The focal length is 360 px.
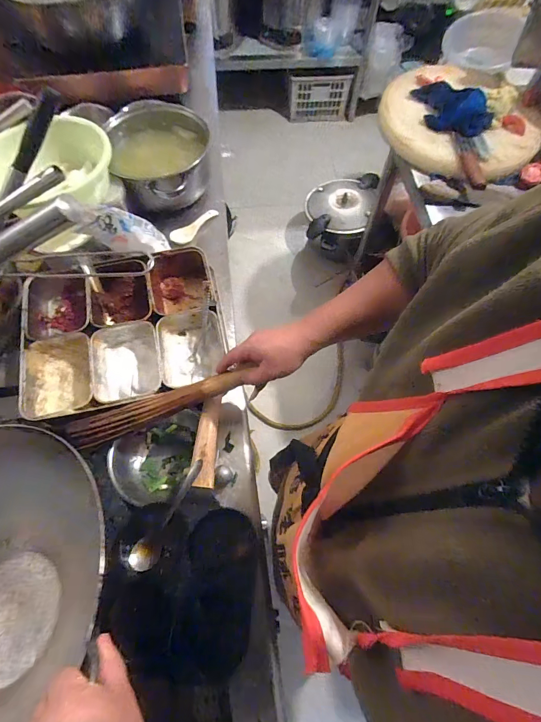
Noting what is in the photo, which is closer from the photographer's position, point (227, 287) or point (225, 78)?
point (227, 287)

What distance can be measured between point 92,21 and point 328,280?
1162 millimetres

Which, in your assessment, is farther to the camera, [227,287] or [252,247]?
[252,247]

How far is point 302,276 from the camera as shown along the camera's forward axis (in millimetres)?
1674

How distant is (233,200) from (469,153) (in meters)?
1.161

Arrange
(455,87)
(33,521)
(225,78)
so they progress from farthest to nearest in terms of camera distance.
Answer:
(225,78)
(455,87)
(33,521)

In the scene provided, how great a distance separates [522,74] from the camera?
91.5 cm

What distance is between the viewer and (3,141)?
650mm

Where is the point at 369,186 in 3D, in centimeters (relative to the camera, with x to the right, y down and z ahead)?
(44.3, -78.1, 162.6)

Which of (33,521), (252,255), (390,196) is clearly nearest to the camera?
(33,521)

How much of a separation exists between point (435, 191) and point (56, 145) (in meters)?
0.803

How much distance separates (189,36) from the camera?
1069mm

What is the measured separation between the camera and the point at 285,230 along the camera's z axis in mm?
1856

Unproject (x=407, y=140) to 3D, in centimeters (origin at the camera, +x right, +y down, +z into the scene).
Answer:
(33.3, -53.6, 88.1)

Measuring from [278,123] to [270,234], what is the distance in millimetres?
825

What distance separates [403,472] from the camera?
0.252m

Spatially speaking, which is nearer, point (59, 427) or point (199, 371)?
point (59, 427)

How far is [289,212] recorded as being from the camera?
1941mm

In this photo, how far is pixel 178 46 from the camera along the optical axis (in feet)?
3.483

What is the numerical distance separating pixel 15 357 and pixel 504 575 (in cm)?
76.4

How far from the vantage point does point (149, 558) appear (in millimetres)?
478

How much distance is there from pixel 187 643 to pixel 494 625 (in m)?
0.422

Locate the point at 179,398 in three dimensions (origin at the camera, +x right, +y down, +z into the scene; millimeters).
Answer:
(-133, 55, 532)
